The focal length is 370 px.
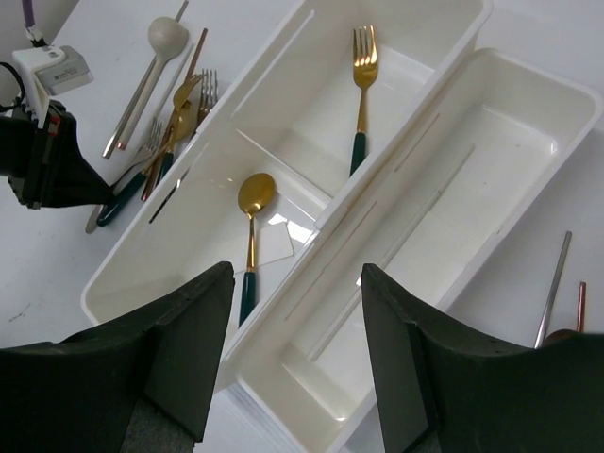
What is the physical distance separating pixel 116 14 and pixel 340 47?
0.378 meters

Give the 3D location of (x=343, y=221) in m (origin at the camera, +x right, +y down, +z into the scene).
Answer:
(0.024, -0.002, 0.273)

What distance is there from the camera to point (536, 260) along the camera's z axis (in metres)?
0.286

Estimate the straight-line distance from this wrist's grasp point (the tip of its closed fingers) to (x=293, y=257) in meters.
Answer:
0.203

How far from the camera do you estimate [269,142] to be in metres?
0.370

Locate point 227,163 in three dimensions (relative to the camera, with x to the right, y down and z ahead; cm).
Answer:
(-7.8, -5.7, 35.2)

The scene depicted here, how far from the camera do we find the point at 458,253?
30.4cm

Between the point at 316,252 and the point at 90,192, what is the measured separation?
29.3cm

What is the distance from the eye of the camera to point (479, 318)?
290 millimetres

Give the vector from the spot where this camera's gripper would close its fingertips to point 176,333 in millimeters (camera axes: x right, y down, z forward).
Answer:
(-26, 7, -61)

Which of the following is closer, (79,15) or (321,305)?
(321,305)

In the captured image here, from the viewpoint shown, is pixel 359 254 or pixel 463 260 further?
pixel 359 254

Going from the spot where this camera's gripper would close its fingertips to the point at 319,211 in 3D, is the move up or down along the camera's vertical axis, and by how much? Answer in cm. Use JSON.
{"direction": "up", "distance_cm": 3.0}

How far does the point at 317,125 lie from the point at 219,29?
0.668ft

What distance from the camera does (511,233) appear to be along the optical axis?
29.6 centimetres

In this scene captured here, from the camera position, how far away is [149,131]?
45.6 cm

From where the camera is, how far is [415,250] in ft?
1.034

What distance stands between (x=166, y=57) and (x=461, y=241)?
417mm

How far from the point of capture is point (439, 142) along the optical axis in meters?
0.319

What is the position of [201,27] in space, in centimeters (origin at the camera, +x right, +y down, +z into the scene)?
(-13.9, -25.0, 46.8)

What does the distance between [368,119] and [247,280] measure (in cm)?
19.4

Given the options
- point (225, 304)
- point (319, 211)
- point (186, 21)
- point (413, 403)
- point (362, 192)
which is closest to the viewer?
point (413, 403)

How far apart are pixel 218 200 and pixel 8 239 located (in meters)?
0.352

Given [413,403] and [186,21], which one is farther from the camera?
[186,21]

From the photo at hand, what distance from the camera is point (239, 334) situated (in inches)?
10.25

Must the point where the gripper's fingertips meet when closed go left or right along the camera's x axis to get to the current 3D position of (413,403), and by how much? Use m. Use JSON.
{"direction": "right", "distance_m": 0.026}

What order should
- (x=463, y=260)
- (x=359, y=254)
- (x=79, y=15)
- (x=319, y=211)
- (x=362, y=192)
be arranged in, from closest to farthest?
(x=362, y=192) → (x=463, y=260) → (x=359, y=254) → (x=319, y=211) → (x=79, y=15)
